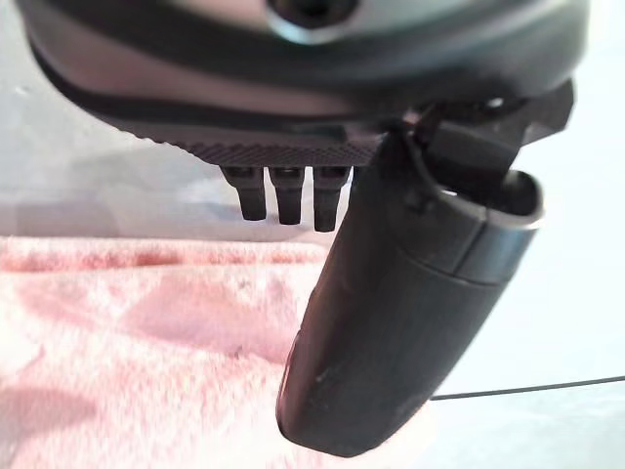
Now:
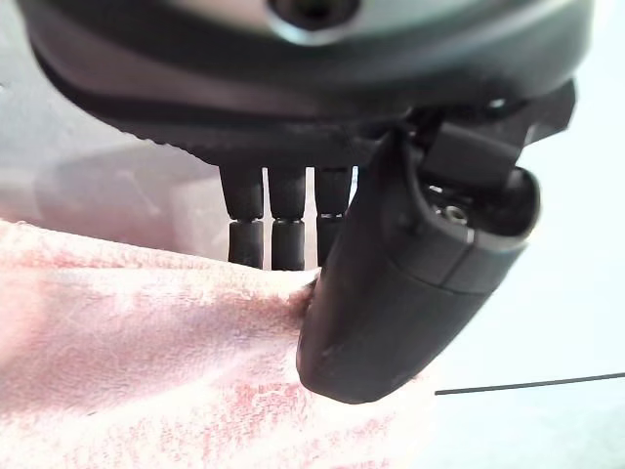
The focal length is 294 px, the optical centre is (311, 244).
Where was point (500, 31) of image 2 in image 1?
on the gripper
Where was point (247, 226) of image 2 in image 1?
moved
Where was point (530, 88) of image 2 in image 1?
on the gripper
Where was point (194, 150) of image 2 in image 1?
on the gripper
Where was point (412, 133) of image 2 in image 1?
on the gripper
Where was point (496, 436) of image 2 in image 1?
[505, 378]
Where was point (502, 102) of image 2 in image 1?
on the gripper
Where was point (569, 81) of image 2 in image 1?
on the gripper
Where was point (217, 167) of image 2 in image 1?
on the gripper
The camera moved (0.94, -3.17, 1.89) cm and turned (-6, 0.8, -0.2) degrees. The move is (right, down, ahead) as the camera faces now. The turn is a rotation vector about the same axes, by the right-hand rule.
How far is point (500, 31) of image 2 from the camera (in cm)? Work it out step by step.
Same point in image 1: it moves with the camera, so can't triangulate
Depth ~ 4.1 cm
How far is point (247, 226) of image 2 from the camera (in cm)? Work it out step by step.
Same point in image 1: it moved, so can't triangulate
Depth ~ 5.4 cm
